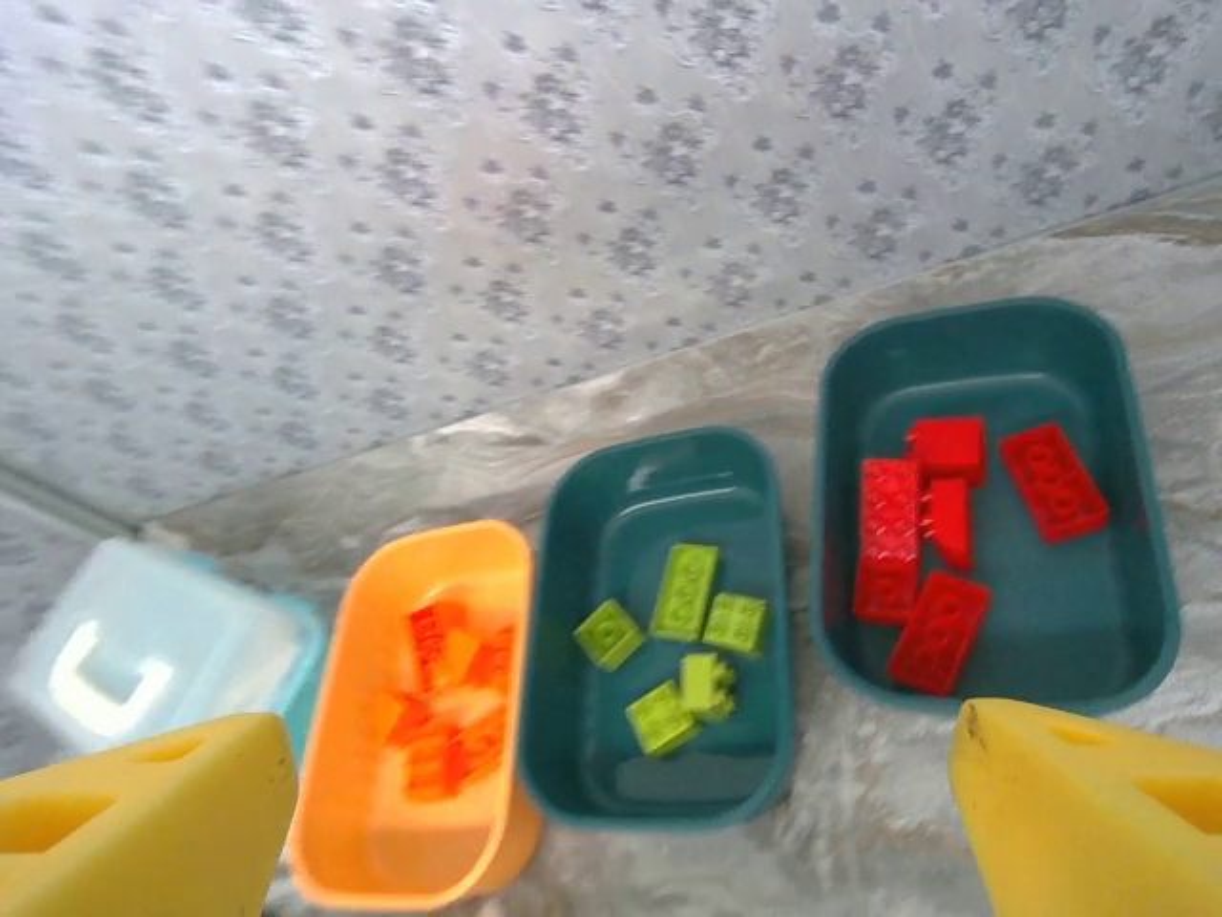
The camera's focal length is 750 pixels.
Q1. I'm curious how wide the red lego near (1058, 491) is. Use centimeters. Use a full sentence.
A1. The red lego near (1058, 491) measures 3.6cm across.

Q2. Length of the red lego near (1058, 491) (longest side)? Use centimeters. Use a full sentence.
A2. At its longest, the red lego near (1058, 491) measures roughly 6.7cm.

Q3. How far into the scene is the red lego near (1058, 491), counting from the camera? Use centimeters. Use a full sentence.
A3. Relative to the camera, the red lego near (1058, 491) sits at a depth of 41.9cm.

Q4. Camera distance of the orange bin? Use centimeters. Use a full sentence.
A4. The orange bin appears at a camera distance of 50.9cm.

